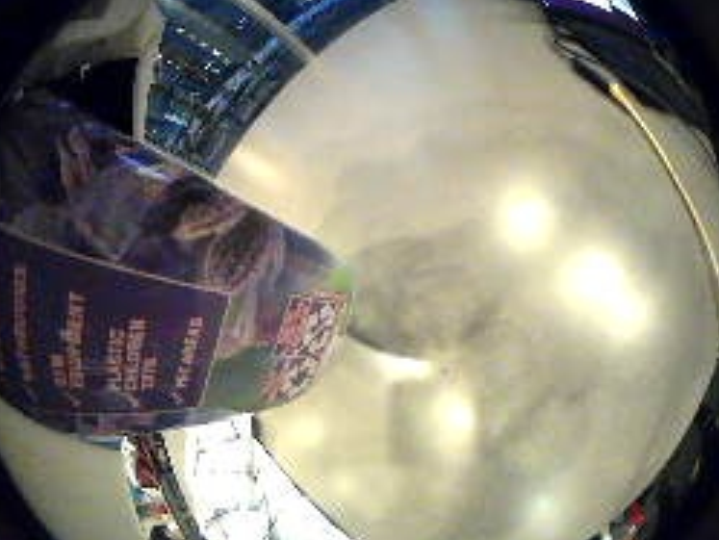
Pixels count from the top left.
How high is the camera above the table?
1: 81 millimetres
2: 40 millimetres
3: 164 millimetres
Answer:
3
